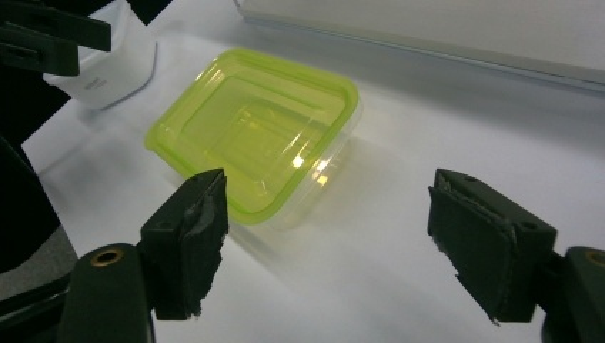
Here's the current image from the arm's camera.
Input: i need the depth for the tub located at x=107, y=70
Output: 358 mm.
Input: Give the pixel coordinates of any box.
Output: x=250, y=129
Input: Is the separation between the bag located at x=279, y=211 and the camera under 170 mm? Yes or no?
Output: The camera can't see the bag from here.
